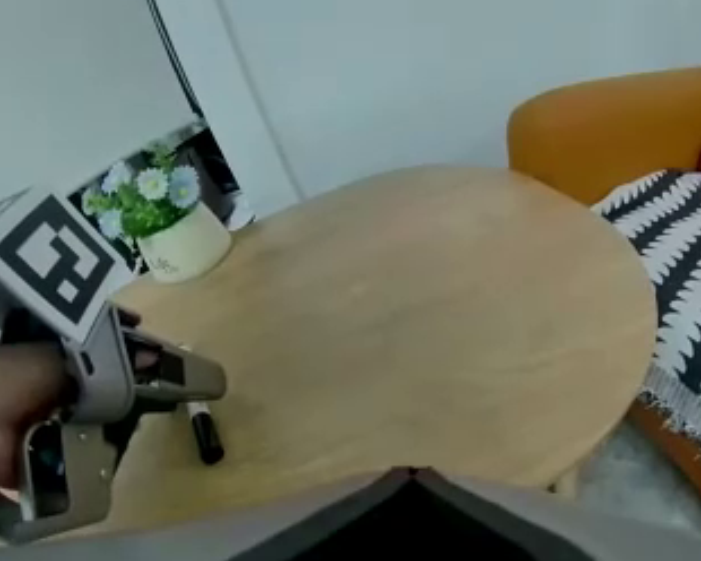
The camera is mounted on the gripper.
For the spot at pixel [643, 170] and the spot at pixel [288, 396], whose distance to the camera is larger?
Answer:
the spot at pixel [643, 170]
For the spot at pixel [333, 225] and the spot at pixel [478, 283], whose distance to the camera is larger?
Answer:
the spot at pixel [333, 225]
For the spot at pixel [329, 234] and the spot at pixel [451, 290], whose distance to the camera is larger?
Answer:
the spot at pixel [329, 234]
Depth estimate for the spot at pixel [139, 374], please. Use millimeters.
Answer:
about 190 mm
